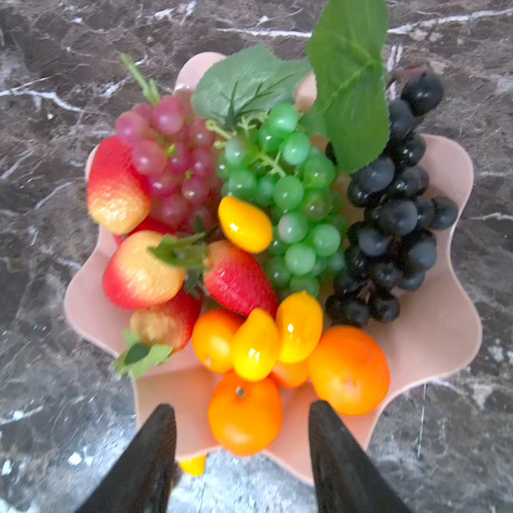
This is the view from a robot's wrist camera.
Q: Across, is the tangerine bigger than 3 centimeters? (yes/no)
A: Yes.
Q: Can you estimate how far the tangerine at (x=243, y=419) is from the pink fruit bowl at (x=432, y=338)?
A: 11.3 centimeters.
